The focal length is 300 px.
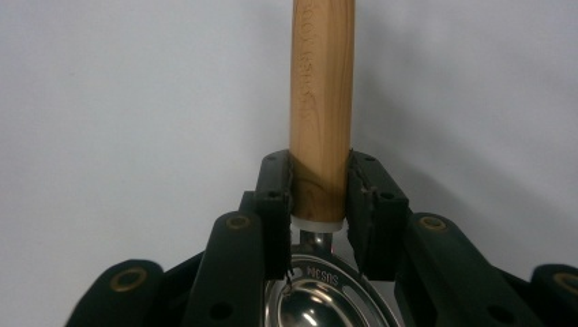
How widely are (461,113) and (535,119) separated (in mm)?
30

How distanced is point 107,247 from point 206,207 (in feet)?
0.20

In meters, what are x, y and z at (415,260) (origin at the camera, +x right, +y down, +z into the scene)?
(0.028, 0.022, 0.066)

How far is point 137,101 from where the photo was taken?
0.554 ft

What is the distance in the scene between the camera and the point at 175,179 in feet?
0.52

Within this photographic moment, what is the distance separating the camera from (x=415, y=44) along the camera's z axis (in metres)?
0.14

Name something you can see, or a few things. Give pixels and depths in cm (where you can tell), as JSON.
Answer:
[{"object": "bowl", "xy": [321, 300]}, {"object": "handle", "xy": [322, 102], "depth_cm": 8.8}]

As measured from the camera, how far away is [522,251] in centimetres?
12.5

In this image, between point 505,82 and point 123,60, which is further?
point 123,60

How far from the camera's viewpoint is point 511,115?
133mm

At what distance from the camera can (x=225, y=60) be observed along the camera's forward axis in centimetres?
16.2

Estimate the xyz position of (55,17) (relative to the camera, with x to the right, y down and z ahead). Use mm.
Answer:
(-150, -94, 189)

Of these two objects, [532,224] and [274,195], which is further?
[532,224]

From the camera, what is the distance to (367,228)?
7.8 cm

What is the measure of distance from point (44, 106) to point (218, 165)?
0.12m

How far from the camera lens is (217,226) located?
7.1 cm

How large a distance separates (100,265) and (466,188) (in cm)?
18.8

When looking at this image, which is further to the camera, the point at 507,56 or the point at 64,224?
the point at 64,224
